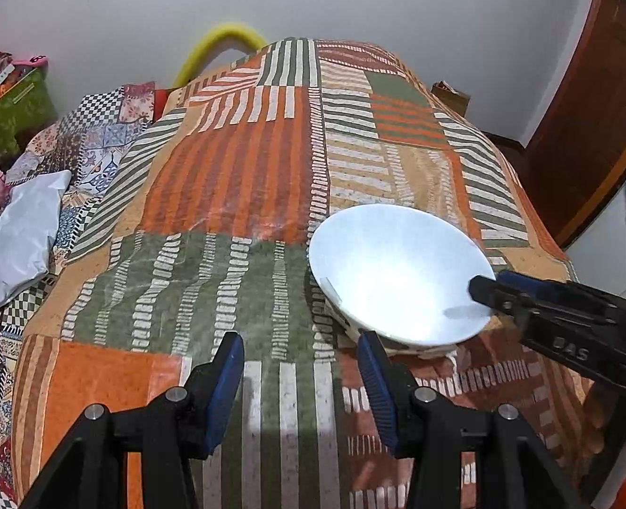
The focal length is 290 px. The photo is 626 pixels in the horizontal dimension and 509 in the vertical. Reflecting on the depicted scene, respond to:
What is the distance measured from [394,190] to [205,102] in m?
0.331

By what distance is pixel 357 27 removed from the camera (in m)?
1.066

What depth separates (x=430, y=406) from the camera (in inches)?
2.71

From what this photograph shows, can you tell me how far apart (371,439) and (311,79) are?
0.479m

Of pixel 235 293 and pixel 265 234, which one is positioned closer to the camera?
pixel 235 293

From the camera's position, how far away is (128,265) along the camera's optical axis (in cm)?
21.2

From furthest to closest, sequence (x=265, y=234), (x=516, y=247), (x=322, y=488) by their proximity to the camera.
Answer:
(x=516, y=247)
(x=265, y=234)
(x=322, y=488)

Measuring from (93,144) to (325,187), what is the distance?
709mm

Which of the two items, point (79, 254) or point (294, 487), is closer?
point (294, 487)

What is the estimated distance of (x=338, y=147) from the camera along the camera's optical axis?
0.338 meters

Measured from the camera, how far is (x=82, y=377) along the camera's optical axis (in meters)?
0.146

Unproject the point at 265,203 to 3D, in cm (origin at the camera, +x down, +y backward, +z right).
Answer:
(-4.8, -26.6, -4.4)

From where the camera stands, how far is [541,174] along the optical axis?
1591 mm

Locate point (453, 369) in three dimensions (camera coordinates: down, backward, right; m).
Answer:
(0.083, -0.182, 0.104)

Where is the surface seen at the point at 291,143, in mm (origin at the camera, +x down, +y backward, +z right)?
(-129, -319, -24)

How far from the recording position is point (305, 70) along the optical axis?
1.401ft

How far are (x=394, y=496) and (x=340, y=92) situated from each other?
48.8 cm

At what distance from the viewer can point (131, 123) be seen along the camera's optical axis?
62.0 cm

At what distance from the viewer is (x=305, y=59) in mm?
449

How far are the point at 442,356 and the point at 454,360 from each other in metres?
0.014

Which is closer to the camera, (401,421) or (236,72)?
(401,421)

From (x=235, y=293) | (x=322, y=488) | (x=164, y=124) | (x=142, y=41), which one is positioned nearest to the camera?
(x=322, y=488)

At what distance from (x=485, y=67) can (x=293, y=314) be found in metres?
1.907
